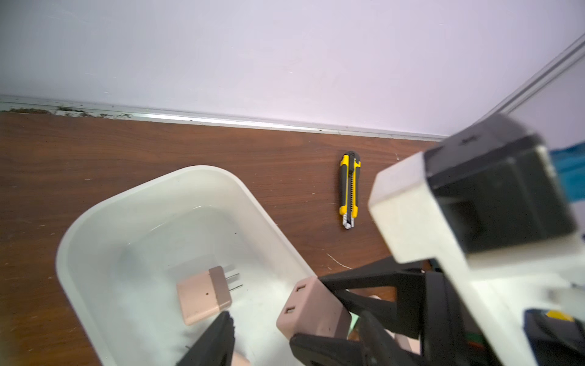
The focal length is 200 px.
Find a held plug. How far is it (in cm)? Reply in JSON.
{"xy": [311, 312], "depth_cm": 14.1}
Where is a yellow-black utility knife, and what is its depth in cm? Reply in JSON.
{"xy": [349, 190], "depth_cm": 36.7}
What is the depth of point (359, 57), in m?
0.359
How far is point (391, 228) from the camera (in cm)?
7.2
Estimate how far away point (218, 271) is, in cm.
22.4
